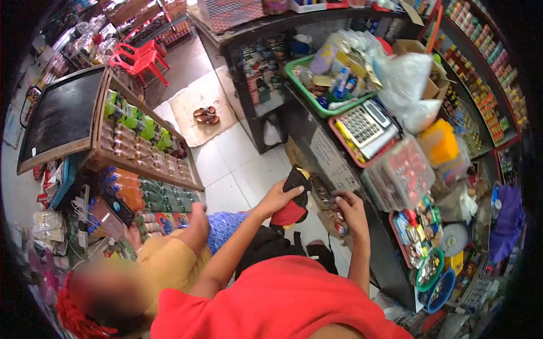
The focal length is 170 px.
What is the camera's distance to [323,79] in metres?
0.60

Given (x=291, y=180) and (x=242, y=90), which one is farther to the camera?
(x=242, y=90)

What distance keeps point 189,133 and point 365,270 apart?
62.48 inches

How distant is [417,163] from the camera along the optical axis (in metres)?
0.41

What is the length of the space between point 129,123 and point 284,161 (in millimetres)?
1142

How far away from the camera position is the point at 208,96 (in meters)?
1.56

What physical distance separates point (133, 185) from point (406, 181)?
3.412 ft

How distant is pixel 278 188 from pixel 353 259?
0.26 m

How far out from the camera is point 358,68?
47.0 cm

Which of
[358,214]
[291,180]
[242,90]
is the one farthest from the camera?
[242,90]

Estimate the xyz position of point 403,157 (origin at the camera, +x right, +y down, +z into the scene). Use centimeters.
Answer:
(41.4, -3.2, 41.9)

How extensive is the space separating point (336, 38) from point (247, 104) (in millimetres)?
478

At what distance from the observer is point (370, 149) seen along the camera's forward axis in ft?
1.72

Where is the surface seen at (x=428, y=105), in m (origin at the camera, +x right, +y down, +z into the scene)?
(0.548, -0.218, 0.377)

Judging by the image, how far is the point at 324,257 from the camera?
22.61 inches

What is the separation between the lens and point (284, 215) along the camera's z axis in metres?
0.42

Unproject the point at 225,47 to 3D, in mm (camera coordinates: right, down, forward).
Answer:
(-130, -354, 410)

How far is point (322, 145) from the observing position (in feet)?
2.33

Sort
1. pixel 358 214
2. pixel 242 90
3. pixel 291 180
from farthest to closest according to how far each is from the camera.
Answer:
pixel 242 90 → pixel 291 180 → pixel 358 214

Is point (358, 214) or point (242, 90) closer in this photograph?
point (358, 214)

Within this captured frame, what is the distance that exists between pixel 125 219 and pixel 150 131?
71.6 centimetres

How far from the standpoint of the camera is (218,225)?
2.051 ft
